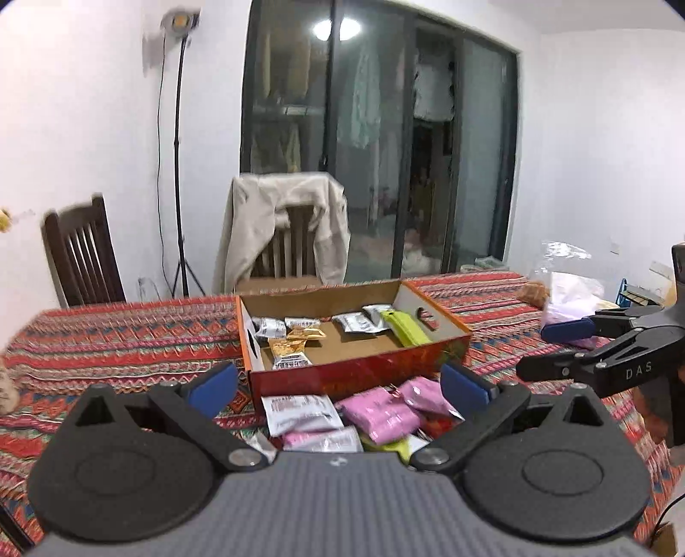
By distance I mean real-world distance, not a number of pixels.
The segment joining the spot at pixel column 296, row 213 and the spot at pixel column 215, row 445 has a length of 1.33 m.
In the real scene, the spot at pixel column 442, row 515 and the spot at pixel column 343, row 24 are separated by 2.53 m, point to point.
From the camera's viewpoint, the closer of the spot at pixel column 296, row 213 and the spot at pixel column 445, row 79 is the spot at pixel column 296, row 213.
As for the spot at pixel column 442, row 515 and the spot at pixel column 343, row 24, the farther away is the spot at pixel column 343, row 24.
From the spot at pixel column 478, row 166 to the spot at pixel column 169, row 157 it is 2.31 m.
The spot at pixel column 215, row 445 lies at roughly 0.06 m from the camera.
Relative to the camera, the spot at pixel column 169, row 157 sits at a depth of 1.47 m.
